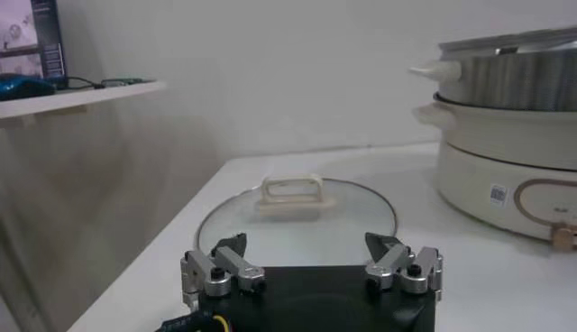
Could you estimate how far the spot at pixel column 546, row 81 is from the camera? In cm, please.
Roughly 27.3 centimeters.
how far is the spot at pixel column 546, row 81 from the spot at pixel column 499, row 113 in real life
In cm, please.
Roughly 4.6 centimeters.
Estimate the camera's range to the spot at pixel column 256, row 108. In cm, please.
Roughly 73.8 centimeters.
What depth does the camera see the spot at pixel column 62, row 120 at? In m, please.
Roughly 0.819 meters.
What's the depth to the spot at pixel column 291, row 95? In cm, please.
Roughly 71.5 centimeters.
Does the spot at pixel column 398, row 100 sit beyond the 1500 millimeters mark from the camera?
No.
